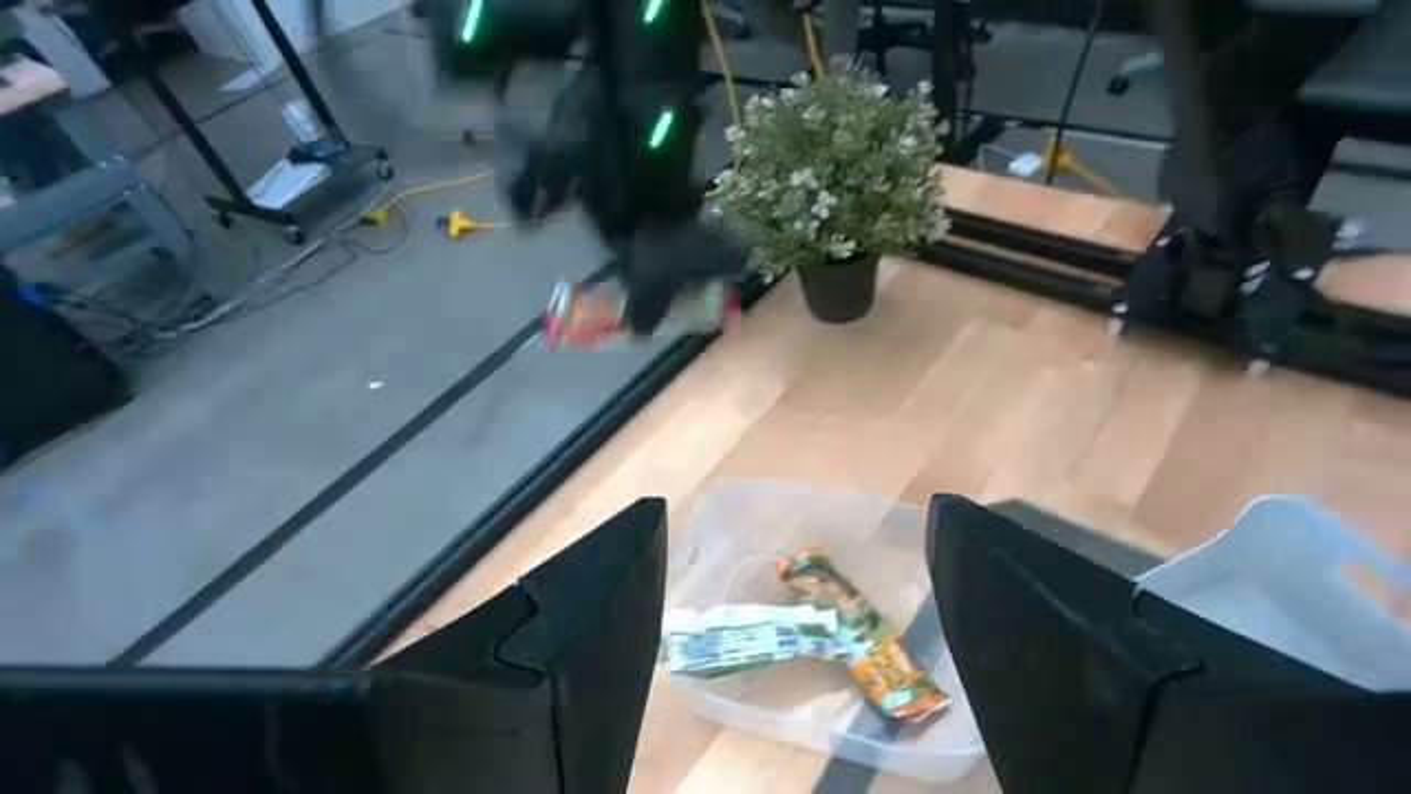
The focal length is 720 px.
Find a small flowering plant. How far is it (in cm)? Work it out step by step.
Pixel: (830, 186)
Edges: (719, 187), (937, 140)
Apparent span = sqrt((937 - 719)**2 + (187 - 140)**2) = 223 px
Physical span ~ 18.3 cm
Depth = focal length * physical span / apparent span = 720 * 18.3 / 223 = 59.1 cm
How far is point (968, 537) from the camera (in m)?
0.088
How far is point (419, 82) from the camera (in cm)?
413.1
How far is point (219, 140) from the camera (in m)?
3.643
